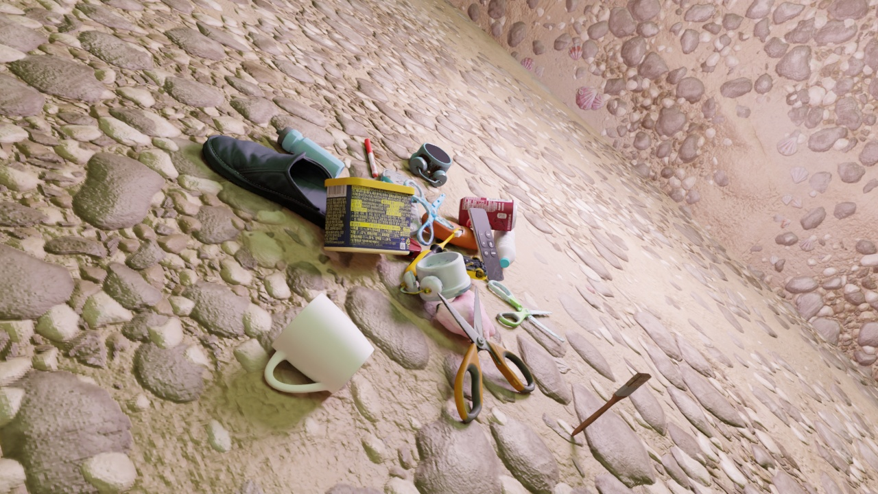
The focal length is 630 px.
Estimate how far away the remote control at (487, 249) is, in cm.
118.0
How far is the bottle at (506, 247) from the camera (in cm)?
125.5
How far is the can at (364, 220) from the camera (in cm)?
95.0
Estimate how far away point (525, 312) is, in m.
1.117
